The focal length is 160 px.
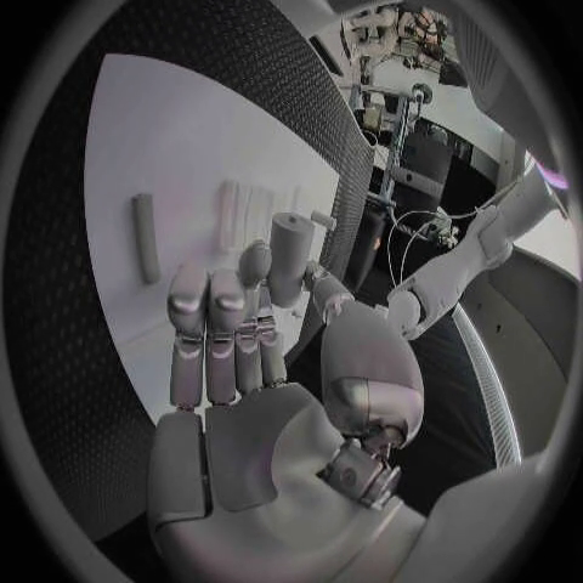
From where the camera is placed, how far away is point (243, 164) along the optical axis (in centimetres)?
13.6

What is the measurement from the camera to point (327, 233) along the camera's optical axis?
0.376 meters

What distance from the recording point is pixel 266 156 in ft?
0.499

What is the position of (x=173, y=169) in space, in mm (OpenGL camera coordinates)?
(-84, 72, -90)

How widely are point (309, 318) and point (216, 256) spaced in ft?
1.266

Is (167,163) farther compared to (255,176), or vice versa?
(255,176)

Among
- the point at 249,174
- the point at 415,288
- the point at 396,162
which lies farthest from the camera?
the point at 396,162

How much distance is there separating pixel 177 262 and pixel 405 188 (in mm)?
1259

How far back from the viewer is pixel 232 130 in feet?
0.368

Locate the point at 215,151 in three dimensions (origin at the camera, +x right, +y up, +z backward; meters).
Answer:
(-0.060, 0.094, -0.110)

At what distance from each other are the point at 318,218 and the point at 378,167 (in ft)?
5.936

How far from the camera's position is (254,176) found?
0.152 meters

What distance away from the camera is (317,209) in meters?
0.284

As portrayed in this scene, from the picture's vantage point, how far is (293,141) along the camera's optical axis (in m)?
0.173

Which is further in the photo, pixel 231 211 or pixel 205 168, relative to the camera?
pixel 231 211

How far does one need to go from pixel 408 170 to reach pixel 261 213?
1132 mm

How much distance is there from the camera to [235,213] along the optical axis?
0.495 feet
